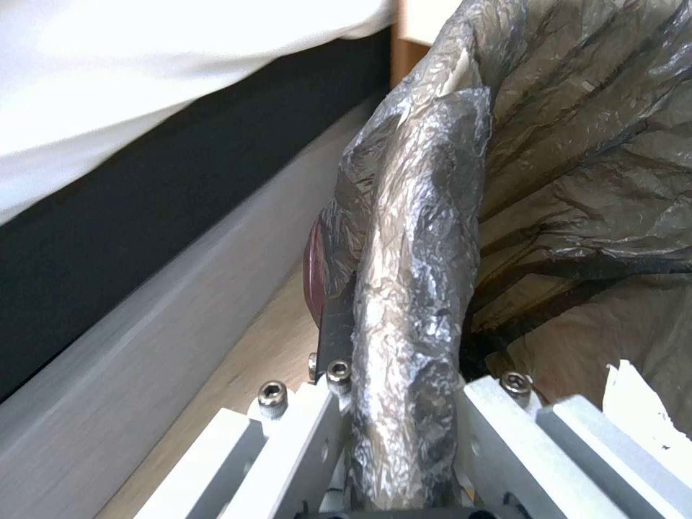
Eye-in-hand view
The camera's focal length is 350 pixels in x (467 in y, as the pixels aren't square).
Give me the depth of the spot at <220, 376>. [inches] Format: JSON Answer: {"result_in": 17.6}
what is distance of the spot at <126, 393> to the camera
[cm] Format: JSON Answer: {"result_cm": 35.6}
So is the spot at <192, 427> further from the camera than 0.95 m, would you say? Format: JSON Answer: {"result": false}
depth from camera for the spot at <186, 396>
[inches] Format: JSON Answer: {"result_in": 16.6}
